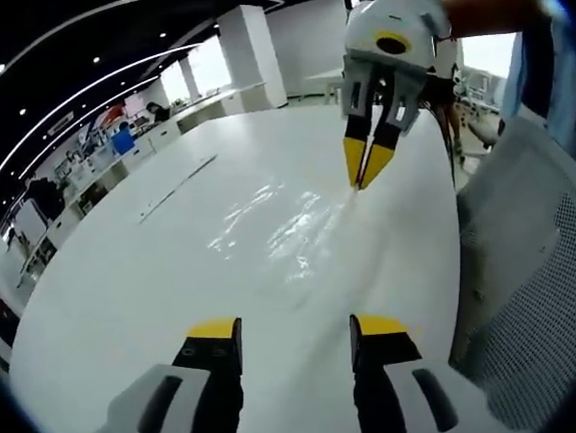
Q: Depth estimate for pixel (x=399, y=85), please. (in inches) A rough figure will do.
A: Estimated at 6 in.
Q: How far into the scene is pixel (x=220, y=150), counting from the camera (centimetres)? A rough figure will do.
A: I'd say 60 cm.
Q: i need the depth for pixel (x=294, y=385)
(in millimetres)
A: Estimated at 137 mm.
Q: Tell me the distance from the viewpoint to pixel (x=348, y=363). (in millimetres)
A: About 142 mm from the camera.
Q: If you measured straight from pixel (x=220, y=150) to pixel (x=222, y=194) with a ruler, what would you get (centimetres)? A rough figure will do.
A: Roughly 27 cm.
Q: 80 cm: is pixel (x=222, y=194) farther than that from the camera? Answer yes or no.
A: No
